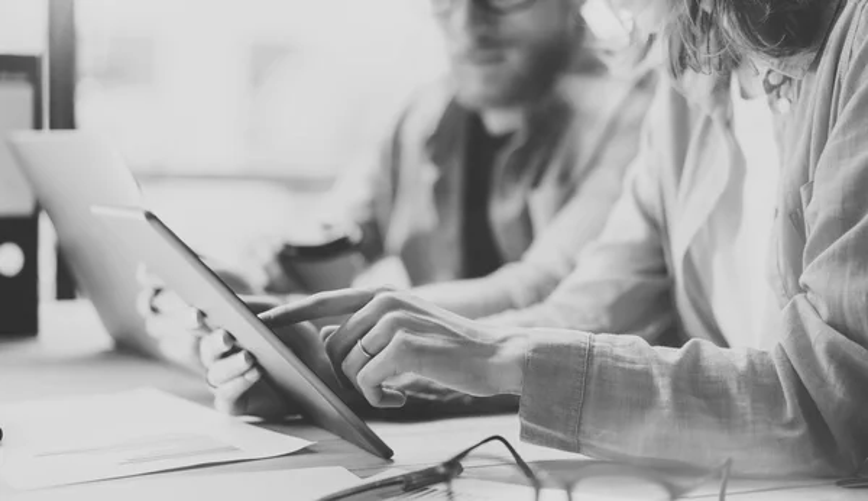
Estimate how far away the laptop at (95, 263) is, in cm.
130.1
